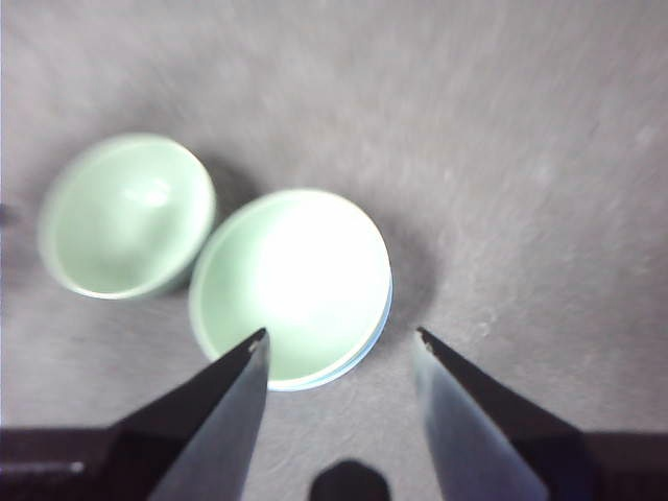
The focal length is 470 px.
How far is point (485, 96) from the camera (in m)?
0.415
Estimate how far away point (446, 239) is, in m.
0.372
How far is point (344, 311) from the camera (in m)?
0.355
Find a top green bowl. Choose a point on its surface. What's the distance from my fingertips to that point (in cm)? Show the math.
Where the fingertips would meet: pixel (341, 339), depth ≈ 13.4 cm
Top green bowl: pixel (128, 214), depth ≈ 40.6 cm
Ahead = object depth − fingertip depth = 40.6 − 13.4 = 27.2 cm
Right of the fingertips ≈ -18.3 cm
Down from the fingertips ≈ -5.5 cm
Distance = √(ahead² + right² + down²) = √(27.2² + (-18.3)² + (-5.5)²) = 33.2 cm
